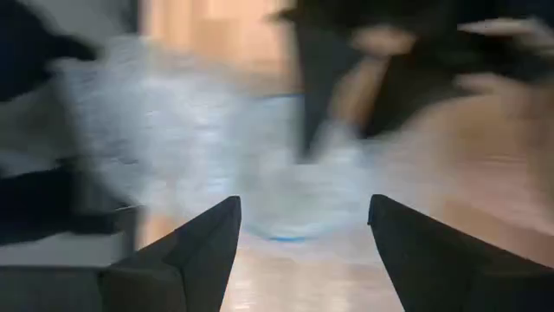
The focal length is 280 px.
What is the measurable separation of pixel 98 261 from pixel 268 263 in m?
0.158

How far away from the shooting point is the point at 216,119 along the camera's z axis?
28.1 cm

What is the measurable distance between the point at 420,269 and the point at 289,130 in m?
0.219

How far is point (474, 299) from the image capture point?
0.057 m

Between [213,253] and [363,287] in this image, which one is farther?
[363,287]

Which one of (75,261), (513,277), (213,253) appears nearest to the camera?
(513,277)

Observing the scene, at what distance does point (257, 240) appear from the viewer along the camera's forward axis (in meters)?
0.274

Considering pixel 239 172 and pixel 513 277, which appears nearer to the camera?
pixel 513 277

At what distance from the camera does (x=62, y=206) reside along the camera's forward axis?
260 millimetres

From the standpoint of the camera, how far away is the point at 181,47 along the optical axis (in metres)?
0.285

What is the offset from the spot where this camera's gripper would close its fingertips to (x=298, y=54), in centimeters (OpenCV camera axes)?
(0.1, -7.4, 4.2)

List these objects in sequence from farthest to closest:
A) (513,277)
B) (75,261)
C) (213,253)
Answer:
(75,261) > (213,253) > (513,277)

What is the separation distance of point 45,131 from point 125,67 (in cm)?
9.6

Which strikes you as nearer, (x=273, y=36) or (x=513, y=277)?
(x=513, y=277)

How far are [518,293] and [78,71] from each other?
0.342 m

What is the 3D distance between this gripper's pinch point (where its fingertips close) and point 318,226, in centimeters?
18.2

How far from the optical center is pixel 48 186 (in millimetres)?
260

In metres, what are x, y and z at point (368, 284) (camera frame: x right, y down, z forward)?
(0.092, 0.128, 0.280)

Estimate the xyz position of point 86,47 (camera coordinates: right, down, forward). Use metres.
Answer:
(-0.188, -0.108, 0.274)

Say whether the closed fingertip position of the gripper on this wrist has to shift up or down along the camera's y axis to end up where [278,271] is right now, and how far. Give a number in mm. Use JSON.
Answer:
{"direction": "down", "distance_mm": 93}

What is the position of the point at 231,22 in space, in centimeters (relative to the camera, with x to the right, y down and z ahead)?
(-4.7, -14.1, 29.1)

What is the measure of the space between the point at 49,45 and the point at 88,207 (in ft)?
0.533

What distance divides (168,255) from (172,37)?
27.9cm

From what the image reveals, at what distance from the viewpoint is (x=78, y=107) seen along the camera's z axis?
0.268m

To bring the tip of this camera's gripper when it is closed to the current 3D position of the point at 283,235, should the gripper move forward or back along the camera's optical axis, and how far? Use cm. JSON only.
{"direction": "forward", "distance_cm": 16.7}

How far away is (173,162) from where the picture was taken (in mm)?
273

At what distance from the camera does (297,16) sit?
14.4cm
